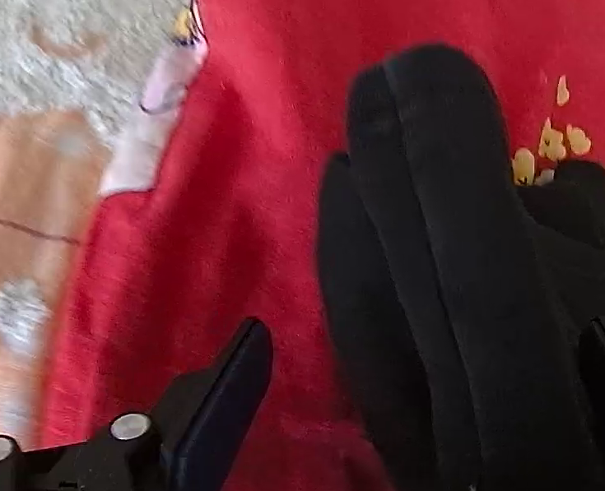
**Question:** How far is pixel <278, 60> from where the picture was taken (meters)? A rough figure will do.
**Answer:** It's roughly 0.15 meters from the lens.

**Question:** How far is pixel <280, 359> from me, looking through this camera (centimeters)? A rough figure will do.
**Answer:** Around 14 centimeters.

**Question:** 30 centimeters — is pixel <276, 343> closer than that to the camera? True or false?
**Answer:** true

